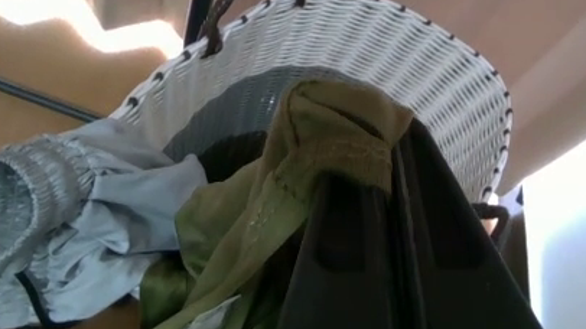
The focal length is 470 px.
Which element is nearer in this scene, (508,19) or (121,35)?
(508,19)

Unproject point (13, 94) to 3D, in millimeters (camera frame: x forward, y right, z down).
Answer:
(803, -454, -116)

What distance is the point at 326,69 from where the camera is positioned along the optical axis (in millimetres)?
672

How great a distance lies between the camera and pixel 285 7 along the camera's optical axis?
53.9 cm

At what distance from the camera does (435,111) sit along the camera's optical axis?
0.641 m

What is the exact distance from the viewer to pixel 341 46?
2.047 feet

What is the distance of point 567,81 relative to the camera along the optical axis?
0.806 meters

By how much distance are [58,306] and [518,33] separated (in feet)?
2.448

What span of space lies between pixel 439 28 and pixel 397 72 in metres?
0.092

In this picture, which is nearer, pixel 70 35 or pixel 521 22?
pixel 521 22

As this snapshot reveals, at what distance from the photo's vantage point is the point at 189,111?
21.45 inches

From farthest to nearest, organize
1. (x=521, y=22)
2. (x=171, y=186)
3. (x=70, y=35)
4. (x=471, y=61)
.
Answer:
(x=70, y=35) → (x=521, y=22) → (x=471, y=61) → (x=171, y=186)

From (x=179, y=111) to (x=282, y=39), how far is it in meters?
0.164

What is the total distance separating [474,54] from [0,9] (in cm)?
81.6

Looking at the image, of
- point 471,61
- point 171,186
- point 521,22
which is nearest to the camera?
point 171,186

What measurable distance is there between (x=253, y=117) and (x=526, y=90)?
0.531 m

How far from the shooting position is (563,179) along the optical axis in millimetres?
856

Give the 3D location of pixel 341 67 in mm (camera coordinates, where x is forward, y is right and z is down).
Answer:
(661, 71, -140)

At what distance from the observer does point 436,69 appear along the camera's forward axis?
1.995 feet

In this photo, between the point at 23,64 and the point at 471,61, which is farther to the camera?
the point at 23,64

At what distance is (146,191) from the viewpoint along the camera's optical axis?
33.8cm

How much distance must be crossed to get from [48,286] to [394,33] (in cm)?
47.0

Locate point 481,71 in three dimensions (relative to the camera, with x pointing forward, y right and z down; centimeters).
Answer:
(56.1, 23.9, -11.8)
